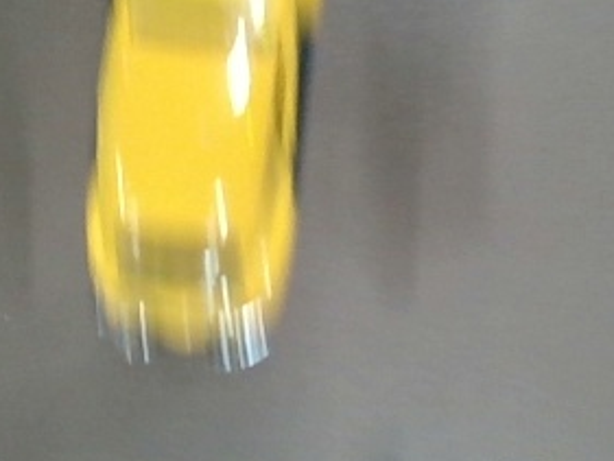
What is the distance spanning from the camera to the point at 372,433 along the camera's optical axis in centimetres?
21.0

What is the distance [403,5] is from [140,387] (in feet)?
0.363

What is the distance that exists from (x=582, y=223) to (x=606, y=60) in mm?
39

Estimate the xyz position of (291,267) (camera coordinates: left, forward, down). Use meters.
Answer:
(0.004, 0.204, 0.009)

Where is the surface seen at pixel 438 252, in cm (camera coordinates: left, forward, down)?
(-3.1, 20.3, 0.5)

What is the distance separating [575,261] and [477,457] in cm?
5.4

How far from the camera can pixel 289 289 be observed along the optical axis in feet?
0.671

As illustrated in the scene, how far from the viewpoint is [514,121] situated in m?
0.199

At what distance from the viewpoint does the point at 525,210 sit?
20.2 centimetres

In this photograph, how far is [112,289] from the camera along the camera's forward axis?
0.143 meters

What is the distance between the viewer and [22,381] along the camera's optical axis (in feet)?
0.680

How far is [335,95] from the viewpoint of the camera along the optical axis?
0.197 metres

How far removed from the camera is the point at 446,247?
203 millimetres

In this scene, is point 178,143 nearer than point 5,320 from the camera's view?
Yes

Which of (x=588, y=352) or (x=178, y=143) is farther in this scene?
(x=588, y=352)

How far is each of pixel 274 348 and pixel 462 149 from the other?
0.215ft

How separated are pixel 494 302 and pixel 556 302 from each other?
15 mm

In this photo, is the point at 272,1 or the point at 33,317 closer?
the point at 272,1

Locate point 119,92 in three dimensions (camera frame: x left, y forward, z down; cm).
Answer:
(3.0, 13.4, -2.2)

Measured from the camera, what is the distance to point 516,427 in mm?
210
